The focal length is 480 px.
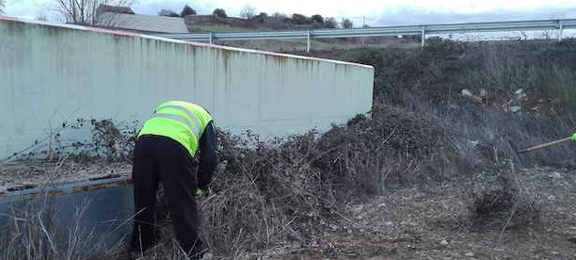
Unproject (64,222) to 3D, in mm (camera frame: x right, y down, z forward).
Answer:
(-1688, 699, 3646)

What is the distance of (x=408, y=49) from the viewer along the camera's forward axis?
49.0 feet

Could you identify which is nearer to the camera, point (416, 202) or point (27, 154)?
point (27, 154)

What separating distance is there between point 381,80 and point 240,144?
8680mm

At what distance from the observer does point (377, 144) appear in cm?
768

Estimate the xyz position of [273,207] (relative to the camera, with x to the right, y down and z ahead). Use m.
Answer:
(-0.15, 0.78, 4.85)

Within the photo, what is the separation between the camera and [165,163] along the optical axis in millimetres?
3640

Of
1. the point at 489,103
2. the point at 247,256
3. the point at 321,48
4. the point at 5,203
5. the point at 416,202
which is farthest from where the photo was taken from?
the point at 321,48

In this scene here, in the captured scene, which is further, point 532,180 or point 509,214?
point 532,180

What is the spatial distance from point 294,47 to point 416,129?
10183 millimetres

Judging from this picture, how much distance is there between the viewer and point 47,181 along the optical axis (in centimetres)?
368

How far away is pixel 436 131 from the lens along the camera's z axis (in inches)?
345

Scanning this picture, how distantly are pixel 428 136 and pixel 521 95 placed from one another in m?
4.84

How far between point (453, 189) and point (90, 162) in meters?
4.83

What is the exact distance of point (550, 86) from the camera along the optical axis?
1157 centimetres

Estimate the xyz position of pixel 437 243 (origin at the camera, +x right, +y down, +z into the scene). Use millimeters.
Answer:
(1426, 1083, 4571)

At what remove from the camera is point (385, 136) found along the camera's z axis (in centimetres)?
819

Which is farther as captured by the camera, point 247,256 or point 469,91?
point 469,91

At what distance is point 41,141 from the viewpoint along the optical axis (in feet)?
15.3

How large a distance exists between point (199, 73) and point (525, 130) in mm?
6959

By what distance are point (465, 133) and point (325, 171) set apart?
13.4 feet

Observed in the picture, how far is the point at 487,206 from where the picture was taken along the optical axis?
16.7 feet

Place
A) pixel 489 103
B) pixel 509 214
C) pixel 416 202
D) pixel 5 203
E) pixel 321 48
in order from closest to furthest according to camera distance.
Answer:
pixel 5 203, pixel 509 214, pixel 416 202, pixel 489 103, pixel 321 48
